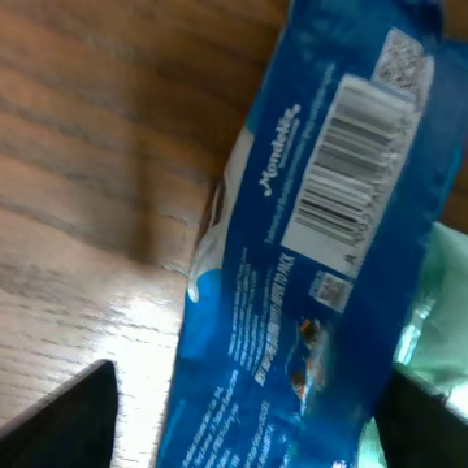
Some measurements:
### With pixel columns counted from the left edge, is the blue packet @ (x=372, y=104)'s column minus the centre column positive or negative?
Positive

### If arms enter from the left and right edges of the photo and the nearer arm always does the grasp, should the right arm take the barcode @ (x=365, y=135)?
Yes

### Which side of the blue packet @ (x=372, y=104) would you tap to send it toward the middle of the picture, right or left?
Right

